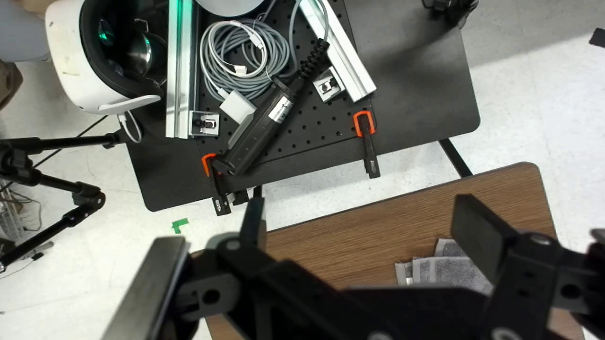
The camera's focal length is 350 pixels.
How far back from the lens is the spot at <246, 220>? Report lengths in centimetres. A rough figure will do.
13 centimetres from the camera.

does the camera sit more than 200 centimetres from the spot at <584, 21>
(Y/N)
N.

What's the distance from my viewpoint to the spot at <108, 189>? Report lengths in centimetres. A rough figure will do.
Roughly 146 centimetres from the viewpoint.

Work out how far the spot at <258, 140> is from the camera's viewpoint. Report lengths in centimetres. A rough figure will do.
The depth is 55 centimetres.

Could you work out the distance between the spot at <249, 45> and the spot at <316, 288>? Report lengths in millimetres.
About 552 millimetres, straight-line.

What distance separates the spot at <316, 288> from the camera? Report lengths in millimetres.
Roughly 87 millimetres from the viewpoint.

